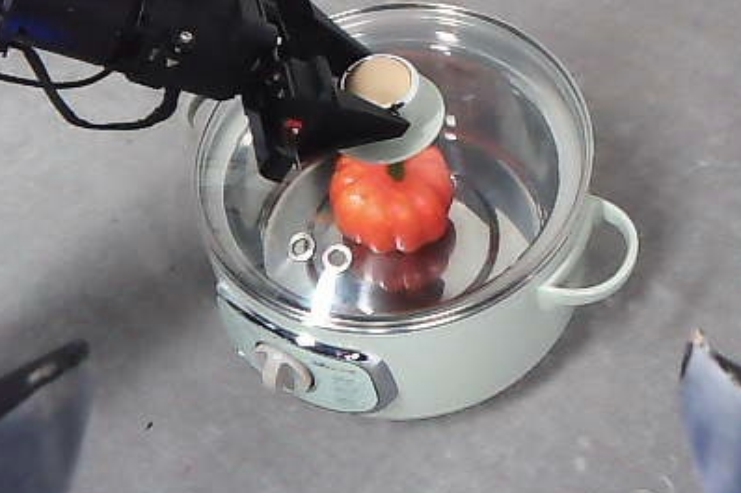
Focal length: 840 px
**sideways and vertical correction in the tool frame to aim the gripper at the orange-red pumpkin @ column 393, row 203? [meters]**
0.003m to the right, then 0.116m down

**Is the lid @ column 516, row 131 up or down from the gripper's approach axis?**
down

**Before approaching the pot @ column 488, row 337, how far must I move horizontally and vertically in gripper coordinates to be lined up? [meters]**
0.054m to the right, then 0.164m down

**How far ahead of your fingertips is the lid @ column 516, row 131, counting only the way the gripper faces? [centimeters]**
approximately 42.9cm

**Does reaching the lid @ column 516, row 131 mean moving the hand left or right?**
right

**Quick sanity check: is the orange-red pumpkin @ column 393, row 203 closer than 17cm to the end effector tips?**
no

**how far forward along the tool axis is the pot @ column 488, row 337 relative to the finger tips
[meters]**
approximately 0.286m

